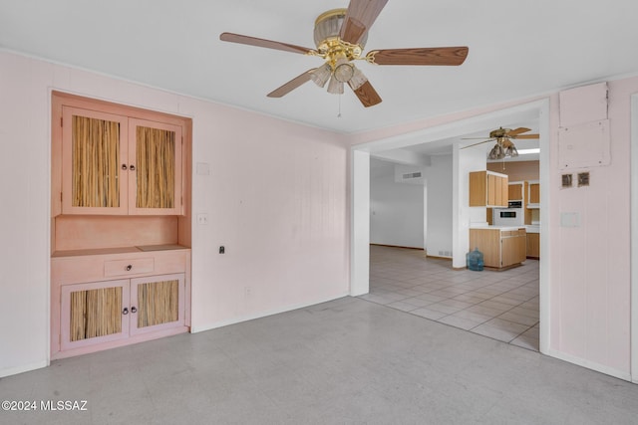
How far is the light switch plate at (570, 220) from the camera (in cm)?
279.7
